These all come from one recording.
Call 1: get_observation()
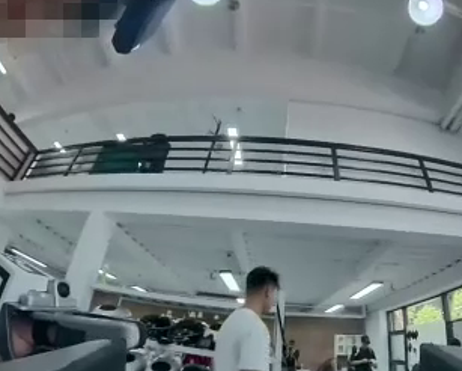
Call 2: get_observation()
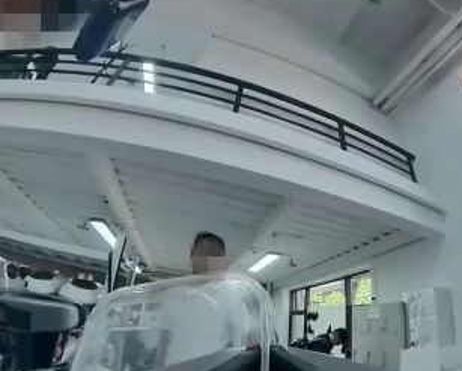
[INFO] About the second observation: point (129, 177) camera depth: 2.9 meters
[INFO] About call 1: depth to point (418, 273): 3.6 meters
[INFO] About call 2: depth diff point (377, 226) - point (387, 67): -1.0 meters
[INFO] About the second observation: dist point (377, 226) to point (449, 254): 1.2 meters
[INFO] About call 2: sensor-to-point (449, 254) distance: 2.1 meters
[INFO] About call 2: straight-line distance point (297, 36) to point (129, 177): 3.7 meters
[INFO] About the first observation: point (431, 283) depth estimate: 3.6 meters
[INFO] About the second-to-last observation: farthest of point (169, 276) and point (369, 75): Point (169, 276)
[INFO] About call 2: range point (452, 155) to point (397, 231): 1.4 meters
